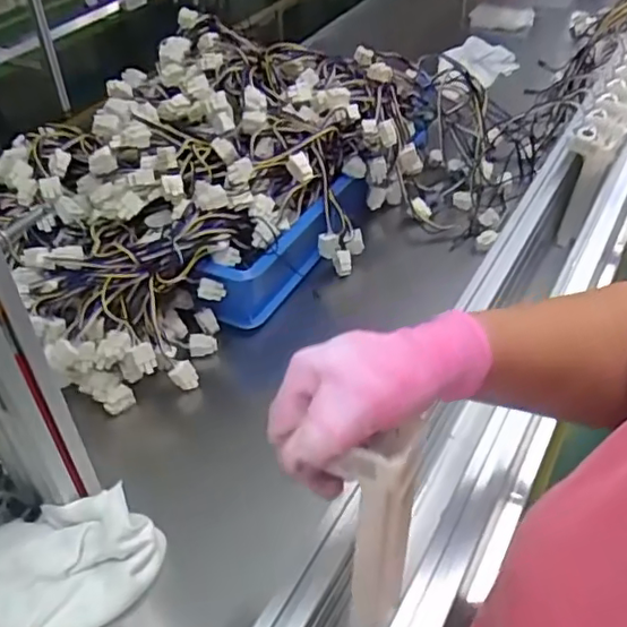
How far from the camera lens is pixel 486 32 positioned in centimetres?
161.3

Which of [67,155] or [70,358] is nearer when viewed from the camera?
[70,358]

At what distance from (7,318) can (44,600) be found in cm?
24.4

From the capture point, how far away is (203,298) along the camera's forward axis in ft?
2.546

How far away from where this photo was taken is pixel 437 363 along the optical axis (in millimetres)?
360

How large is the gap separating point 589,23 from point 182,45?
3.407 feet

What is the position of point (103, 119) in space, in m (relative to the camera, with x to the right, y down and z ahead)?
(-0.250, -0.229, 0.789)

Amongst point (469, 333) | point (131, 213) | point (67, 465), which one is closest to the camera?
point (469, 333)

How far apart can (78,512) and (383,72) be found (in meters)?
0.677

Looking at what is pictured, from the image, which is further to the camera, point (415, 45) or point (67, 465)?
point (415, 45)

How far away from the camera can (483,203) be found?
0.994 m

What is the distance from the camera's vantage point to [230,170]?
787 millimetres

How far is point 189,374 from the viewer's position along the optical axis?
2.385 feet

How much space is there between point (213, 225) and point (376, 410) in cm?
46.4

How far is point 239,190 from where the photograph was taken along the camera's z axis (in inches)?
30.82

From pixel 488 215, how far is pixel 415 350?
62.9cm

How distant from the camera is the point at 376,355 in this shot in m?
0.363

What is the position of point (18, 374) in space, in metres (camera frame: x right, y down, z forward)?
(-0.231, 0.047, 0.497)

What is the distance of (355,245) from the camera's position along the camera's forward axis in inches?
35.26

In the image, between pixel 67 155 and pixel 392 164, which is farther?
pixel 392 164

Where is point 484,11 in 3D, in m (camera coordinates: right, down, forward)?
(0.401, -0.705, 1.630)

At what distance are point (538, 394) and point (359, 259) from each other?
52.7cm

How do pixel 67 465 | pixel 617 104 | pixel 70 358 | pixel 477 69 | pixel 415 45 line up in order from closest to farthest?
1. pixel 67 465
2. pixel 70 358
3. pixel 617 104
4. pixel 477 69
5. pixel 415 45
